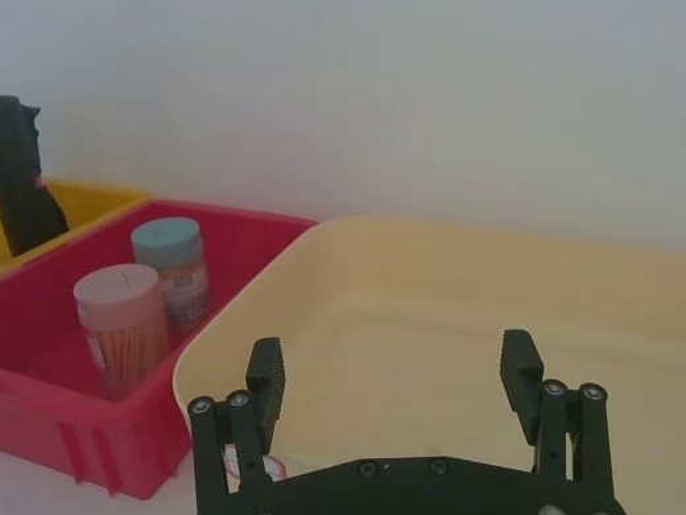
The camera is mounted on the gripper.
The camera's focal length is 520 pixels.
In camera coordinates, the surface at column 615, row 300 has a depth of 35.7 cm.
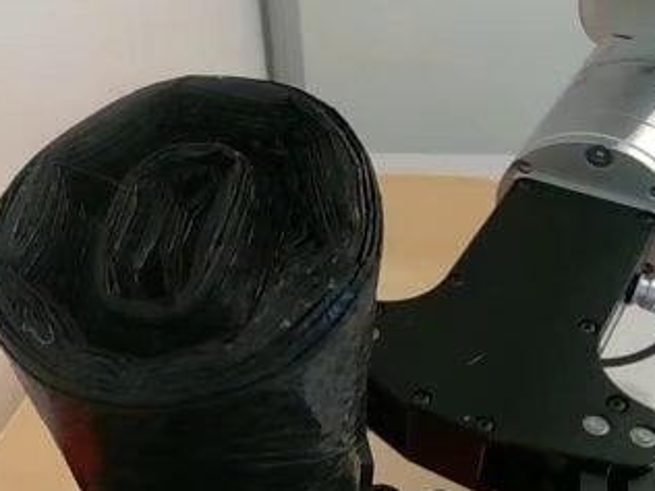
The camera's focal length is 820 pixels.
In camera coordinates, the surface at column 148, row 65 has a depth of 57.7 cm.
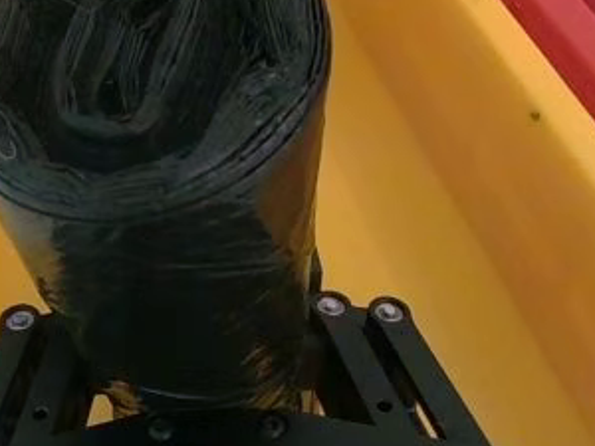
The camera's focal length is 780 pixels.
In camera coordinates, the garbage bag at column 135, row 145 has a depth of 8.5 cm.
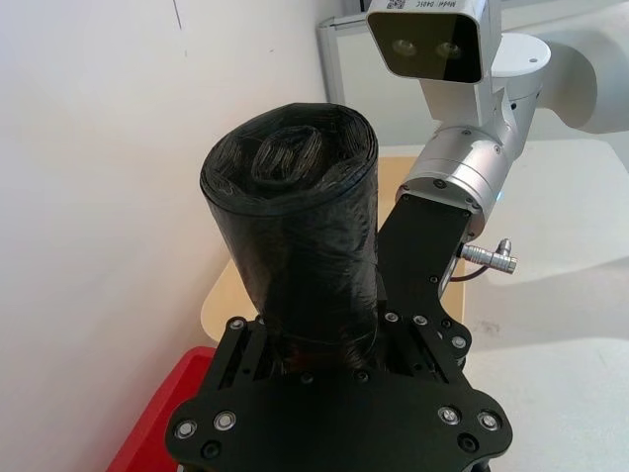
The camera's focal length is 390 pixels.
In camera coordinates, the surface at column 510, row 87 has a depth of 22.5 cm.
